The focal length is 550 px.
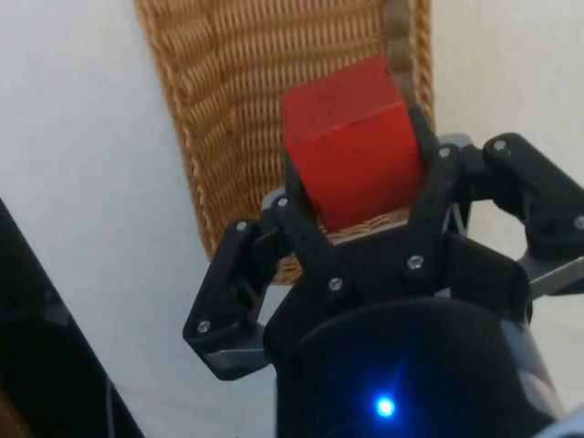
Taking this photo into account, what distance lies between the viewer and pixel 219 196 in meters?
0.458

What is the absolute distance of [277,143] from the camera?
459mm

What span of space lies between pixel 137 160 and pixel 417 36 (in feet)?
0.884

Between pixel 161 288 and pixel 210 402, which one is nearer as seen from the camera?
pixel 161 288

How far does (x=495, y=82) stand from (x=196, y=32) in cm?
22.8

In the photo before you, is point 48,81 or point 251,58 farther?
point 48,81

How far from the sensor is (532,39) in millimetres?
408

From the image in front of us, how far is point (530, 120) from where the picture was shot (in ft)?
1.443

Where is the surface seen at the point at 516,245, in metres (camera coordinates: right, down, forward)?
(0.200, 0.015, 0.500)

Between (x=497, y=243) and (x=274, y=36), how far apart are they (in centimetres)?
26.6

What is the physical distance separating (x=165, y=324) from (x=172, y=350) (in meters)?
0.040

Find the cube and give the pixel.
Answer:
(354, 139)

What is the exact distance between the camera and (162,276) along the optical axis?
1.868 ft

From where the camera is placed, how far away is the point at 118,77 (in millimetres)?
461

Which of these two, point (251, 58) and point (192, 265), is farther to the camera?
point (192, 265)

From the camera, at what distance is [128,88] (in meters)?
0.465

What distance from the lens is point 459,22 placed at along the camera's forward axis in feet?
1.336

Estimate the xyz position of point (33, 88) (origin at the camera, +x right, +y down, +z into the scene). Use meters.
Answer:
(-0.222, -0.119, 0.476)
